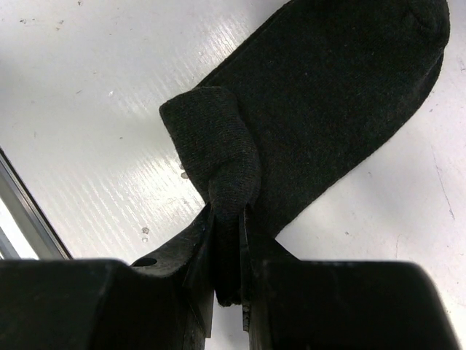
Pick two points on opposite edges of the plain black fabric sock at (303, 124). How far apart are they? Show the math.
True size ≈ 8.9 cm
Edge pixels: (230, 57), (350, 168)
Apparent size = √((350 − 230)² + (168 − 57)²) = 163 px
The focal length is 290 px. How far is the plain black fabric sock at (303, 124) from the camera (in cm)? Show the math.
Distance = focal length × true size / apparent size = 290 × 8.9 / 163 = 15.8 cm
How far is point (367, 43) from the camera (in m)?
0.149
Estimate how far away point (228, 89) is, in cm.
15.3
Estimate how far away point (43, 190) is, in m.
0.168
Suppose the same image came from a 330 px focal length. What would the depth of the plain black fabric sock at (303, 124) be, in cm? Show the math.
Distance = focal length × true size / apparent size = 330 × 8.9 / 163 = 18.0 cm
